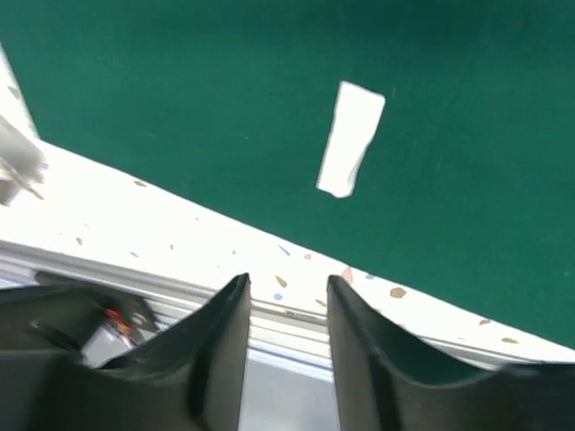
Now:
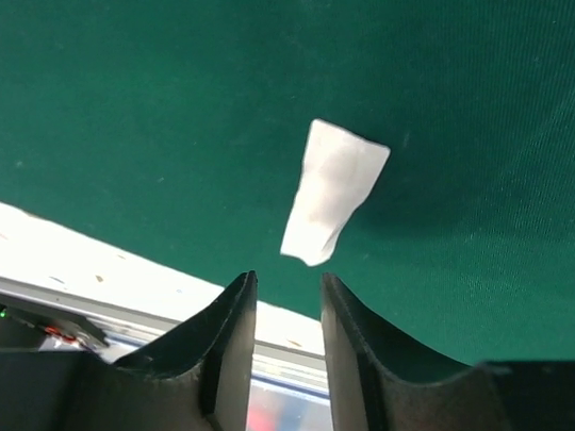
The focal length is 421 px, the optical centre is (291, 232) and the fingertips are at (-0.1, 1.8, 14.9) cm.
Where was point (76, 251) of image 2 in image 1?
[162, 217]
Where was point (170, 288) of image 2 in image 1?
[229, 247]
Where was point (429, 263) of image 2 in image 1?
[416, 189]
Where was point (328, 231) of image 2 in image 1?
[350, 166]
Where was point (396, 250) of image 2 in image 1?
[394, 180]
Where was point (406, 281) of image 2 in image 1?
[402, 209]
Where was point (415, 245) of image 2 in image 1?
[405, 174]
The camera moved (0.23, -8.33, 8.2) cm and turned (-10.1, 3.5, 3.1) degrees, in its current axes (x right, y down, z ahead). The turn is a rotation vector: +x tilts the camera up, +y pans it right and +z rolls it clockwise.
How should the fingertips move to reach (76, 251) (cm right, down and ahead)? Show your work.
Same point in image 1: (162, 217)
Lens distortion: small
Corrected for the turn = (162, 217) rotated by (10.1, -3.5, -3.1) degrees = (127, 148)
Parallax in y = 148 − 251 = -103 px
Pixels from centre = 148 − 232 = -84 px
Depth = (focal length × move down − pixels from centre × move ahead) / parallax = (421 × (-8.33) − (-84) × 8.2) / (-103) = (-3506.93 − (-688.8)) / (-103) = -2818.13 / (-103) = 27.4 cm
Right of the camera ≈ -14.2 cm
Down from the camera ≈ 1.3 cm
Offset = (right, down, depth) − fingertips = (-14.2, 1.3, 27.4) − (-0.1, 1.8, 14.9) = (-14.1, -0.5, 12.5) cm
Between the fingers? no
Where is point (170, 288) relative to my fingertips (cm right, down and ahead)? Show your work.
Same point in image 1: (229, 247)
Lens distortion: small
Corrected for the turn = (229, 247) rotated by (10.1, -3.5, -3.1) degrees = (201, 176)
Parallax in y = 176 − 288 = -112 px
Pixels from centre = 176 − 232 = -56 px
Depth = (focal length × move down − pixels from centre × move ahead) / parallax = (421 × (-8.33) − (-56) × 8.2) / (-112) = (-3506.93 − (-459.2)) / (-112) = -3047.73 / (-112) = 27.2 cm
Right of the camera = (x − centre x) × depth / focal length = (170 − 291) × 27.2 / 421 = -7.8 cm
Down from the camera = (y − centre y) × depth / focal length = (288 − 232) × 27.2 / 421 = 3.6 cm
Offset = (right, down, depth) − fingertips = (-7.8, 3.6, 27.2) − (-0.1, 1.8, 14.9) = (-7.7, 1.8, 12.3) cm
Between the fingers? no
